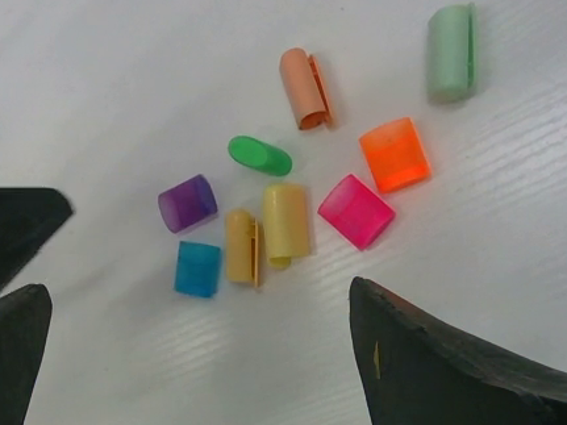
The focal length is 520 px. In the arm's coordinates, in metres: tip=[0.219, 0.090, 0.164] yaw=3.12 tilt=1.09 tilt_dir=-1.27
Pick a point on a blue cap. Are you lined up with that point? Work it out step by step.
Blue cap: pixel (200, 261)
Spot straight below the gripper: (350, 293)
Offset right in the image: about -0.083 m
Offset up in the image: about 0.020 m
Image right, in the arm's axes = (cos(yaw), sin(yaw)) = (cos(3.12), sin(3.12)) = (-1.000, 0.022)
Image up, in the arm's axes = (-sin(yaw), cos(yaw)) = (-0.022, -1.000)
Move = offset right * image right + offset up * image up = -0.083 * (-1.000, 0.022) + 0.020 * (-0.022, -1.000) = (0.083, -0.022) m
New position = tip + move = (0.219, 0.090) + (0.083, -0.022) = (0.302, 0.068) m
Length of the move = sqrt(0.083^2 + (-0.022)^2) = 0.086 m
Lined up (within 0.02 m)? 0.086 >= 0.02, so no
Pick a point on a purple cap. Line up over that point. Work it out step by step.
Purple cap: pixel (184, 204)
Spot straight below the gripper: (350, 293)
Offset right in the image: about -0.091 m
Offset up in the image: about 0.053 m
Image right, in the arm's axes = (cos(yaw), sin(yaw)) = (cos(3.12), sin(3.12)) = (-1.000, 0.022)
Image up, in the arm's axes = (-sin(yaw), cos(yaw)) = (-0.022, -1.000)
Move = offset right * image right + offset up * image up = -0.091 * (-1.000, 0.022) + 0.053 * (-0.022, -1.000) = (0.090, -0.055) m
New position = tip + move = (0.219, 0.090) + (0.090, -0.055) = (0.309, 0.035) m
Length of the move = sqrt(0.090^2 + (-0.055)^2) = 0.105 m
Already lined up (within 0.02 m)? 0.105 >= 0.02, so no
